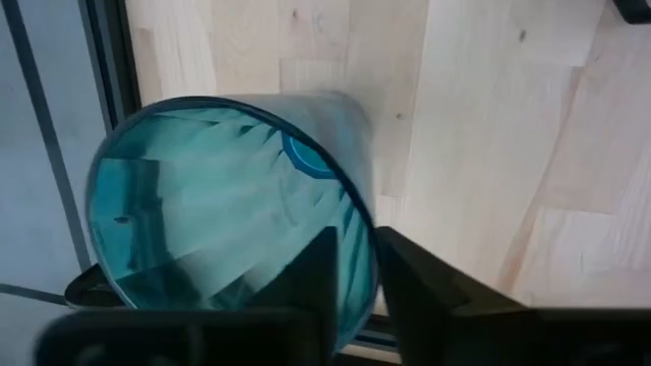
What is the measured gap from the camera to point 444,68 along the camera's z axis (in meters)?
0.203

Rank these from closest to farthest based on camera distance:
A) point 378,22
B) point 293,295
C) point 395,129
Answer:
1. point 293,295
2. point 378,22
3. point 395,129

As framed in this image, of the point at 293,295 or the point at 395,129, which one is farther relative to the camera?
the point at 395,129

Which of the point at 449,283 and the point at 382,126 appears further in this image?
the point at 382,126

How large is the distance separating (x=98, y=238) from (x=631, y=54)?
26.9 centimetres

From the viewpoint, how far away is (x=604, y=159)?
20.3 centimetres

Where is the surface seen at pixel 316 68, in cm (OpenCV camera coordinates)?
(-0.8, -7.8, 21.9)

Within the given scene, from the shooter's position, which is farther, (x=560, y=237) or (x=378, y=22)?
(x=560, y=237)

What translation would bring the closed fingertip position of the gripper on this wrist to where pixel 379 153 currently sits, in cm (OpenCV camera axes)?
(2.6, -4.2, 12.0)

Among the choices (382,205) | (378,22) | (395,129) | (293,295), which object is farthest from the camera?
(382,205)

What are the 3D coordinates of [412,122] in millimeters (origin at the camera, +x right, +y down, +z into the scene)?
(56, -42, 219)

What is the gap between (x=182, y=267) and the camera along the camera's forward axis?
4.73 inches

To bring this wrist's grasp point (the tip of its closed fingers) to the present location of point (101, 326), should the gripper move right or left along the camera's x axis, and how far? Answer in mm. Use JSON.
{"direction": "left", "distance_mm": 35}

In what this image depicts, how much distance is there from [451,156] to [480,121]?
28mm

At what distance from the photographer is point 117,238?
0.104 m

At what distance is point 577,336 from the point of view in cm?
3.6

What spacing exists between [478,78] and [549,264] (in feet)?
0.470

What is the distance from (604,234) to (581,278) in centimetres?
3.6

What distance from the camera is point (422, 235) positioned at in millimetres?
245

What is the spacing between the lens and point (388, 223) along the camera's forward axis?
0.248 m

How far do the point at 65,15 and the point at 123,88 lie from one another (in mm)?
81

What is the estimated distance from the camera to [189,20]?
0.223 meters

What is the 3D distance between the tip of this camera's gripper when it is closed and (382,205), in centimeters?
13.7

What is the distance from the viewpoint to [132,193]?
107 mm

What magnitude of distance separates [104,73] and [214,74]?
7.8 cm

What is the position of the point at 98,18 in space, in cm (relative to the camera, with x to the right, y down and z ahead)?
(-15.4, -11.2, 21.8)

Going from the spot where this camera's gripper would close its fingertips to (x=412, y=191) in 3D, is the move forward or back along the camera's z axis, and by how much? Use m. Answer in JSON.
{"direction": "forward", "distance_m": 0.125}
